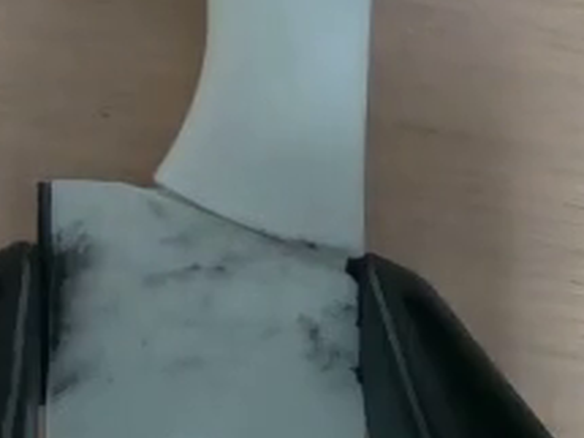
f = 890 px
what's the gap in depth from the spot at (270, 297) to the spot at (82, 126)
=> 0.023 metres.
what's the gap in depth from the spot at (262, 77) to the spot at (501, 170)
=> 0.034 metres.
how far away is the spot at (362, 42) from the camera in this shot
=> 0.129 metres.
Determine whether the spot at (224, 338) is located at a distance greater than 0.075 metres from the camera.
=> Yep.
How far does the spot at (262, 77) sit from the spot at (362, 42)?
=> 0.016 metres.
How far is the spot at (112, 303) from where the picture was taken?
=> 0.116 metres.
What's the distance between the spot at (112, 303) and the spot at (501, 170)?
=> 0.073 metres.
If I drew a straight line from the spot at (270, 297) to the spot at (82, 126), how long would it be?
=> 0.046 metres.
